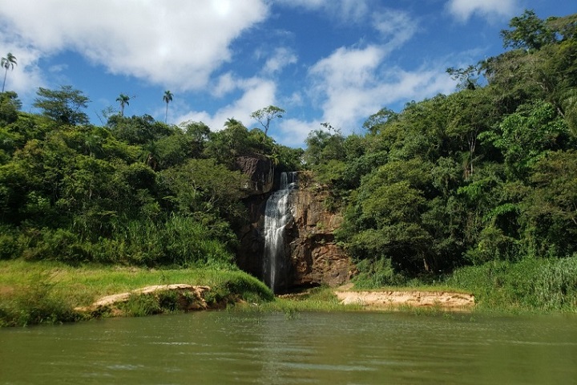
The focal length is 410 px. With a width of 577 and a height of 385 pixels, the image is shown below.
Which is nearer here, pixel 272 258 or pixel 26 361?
pixel 26 361

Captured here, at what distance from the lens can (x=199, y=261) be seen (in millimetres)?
30656

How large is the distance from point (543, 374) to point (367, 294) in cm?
2288

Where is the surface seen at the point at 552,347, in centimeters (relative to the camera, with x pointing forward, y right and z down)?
(838, 541, 318)

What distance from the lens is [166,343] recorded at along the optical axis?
8.44 metres

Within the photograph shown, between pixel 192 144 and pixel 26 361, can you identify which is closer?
pixel 26 361

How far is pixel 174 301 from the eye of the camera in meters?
17.9

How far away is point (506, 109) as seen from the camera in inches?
1337

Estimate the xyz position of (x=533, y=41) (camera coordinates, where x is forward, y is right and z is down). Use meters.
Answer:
(46.62, 27.90, -17.21)

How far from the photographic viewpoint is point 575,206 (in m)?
24.3

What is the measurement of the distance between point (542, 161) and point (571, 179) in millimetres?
2055

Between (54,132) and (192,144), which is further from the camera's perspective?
(192,144)

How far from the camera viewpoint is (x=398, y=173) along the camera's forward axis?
32.4 meters

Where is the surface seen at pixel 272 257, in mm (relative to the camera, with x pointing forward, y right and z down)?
(38094, -1455, 6006)

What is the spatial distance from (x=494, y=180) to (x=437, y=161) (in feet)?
16.4

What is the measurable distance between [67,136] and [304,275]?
24.0 meters

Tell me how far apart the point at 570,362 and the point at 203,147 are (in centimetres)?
4281

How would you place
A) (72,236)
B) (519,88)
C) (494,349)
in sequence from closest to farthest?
(494,349)
(72,236)
(519,88)

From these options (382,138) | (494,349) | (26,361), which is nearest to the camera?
(26,361)

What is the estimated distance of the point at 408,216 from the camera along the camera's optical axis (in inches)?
1221

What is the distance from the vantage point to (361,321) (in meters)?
14.5

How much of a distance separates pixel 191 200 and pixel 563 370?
107 feet

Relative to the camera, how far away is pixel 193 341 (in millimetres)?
8883
